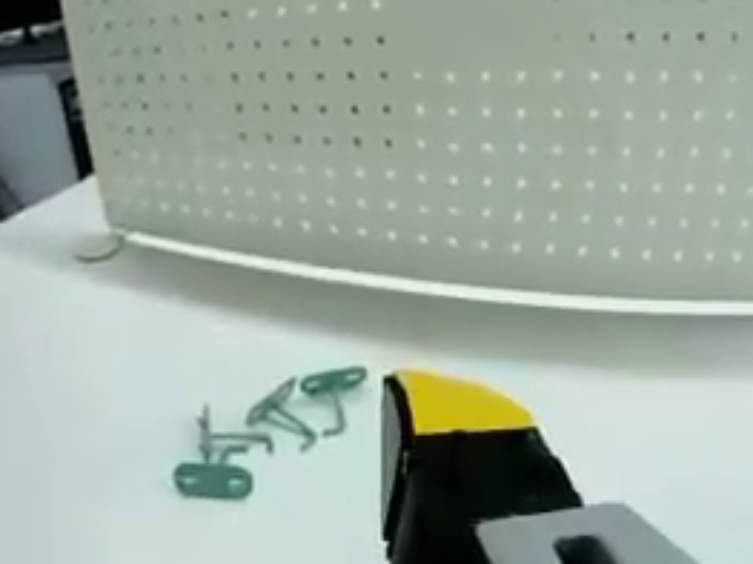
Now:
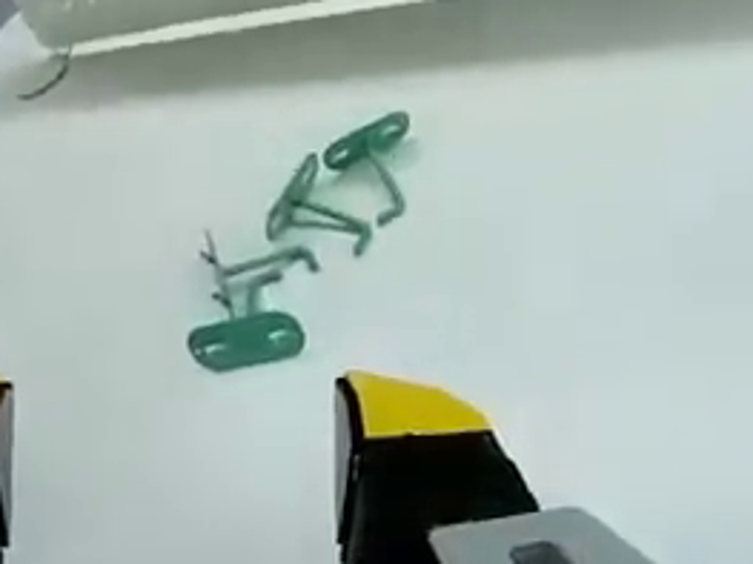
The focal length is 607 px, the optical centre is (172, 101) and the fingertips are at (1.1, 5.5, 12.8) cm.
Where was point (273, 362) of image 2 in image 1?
[229, 500]
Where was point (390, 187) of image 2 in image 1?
[339, 414]
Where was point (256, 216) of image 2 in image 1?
[242, 407]
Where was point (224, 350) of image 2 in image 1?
[196, 483]
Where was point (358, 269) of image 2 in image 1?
[300, 461]
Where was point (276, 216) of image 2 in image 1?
[256, 410]
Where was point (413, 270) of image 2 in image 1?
[340, 476]
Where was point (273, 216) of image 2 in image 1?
[254, 410]
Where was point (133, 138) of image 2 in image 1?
[160, 321]
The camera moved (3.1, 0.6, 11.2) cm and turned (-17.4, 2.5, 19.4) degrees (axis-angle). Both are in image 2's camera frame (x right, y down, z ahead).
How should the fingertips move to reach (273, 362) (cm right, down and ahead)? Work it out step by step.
In image 1: (229, 500)
Lens distortion: too large to triangulate
Estimated depth ≈ 21.6 cm
Right of the camera ≈ 3.9 cm
Down from the camera ≈ 10.0 cm
Offset = (right, down, depth) - fingertips = (3.9, 10.0, 21.6) - (1.1, 5.5, 12.8) = (2.8, 4.5, 8.8) cm
Would closing now pinch that exact spot? no
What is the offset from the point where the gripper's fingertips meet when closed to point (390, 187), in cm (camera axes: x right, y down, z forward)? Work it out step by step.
In image 1: (339, 414)
Lens distortion: too large to triangulate
Estimated depth ≈ 24.9 cm
Right of the camera ≈ 9.4 cm
Down from the camera ≈ 3.7 cm
Offset = (right, down, depth) - fingertips = (9.4, 3.7, 24.9) - (1.1, 5.5, 12.8) = (8.3, -1.8, 12.1) cm
Would closing now pinch that exact spot? no
